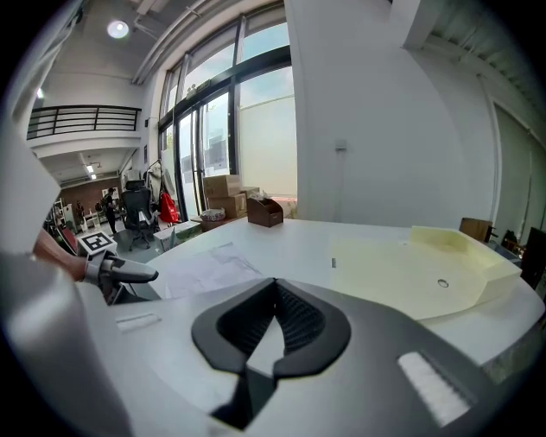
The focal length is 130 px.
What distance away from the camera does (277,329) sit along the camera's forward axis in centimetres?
15.6

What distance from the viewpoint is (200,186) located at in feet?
6.74

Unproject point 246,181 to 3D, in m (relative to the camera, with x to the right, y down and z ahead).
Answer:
(-0.358, -0.497, 1.713)

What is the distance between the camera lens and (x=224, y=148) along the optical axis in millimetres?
1713

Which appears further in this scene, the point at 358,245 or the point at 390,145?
the point at 390,145

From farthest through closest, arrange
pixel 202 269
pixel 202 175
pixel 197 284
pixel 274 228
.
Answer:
1. pixel 202 175
2. pixel 274 228
3. pixel 202 269
4. pixel 197 284

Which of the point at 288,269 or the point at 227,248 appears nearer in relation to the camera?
the point at 288,269

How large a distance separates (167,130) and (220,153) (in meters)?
1.99

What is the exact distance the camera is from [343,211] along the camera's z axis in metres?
1.04

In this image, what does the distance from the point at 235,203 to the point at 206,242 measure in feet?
1.97

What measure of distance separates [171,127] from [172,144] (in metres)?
0.47

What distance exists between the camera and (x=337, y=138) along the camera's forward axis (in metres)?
0.90

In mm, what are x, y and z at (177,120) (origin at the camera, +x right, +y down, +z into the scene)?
(-1981, -2004, 1956)

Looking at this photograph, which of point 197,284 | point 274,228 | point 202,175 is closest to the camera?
point 197,284

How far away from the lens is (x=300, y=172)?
1103mm

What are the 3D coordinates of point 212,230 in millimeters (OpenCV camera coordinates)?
(-272, 53, 562)

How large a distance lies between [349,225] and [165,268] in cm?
68.6

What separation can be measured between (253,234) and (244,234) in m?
0.04

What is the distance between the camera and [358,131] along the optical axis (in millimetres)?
804

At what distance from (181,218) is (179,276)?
2.82 m

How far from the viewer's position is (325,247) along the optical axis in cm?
37.2

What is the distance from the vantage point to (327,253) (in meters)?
0.34

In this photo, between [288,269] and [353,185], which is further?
[353,185]
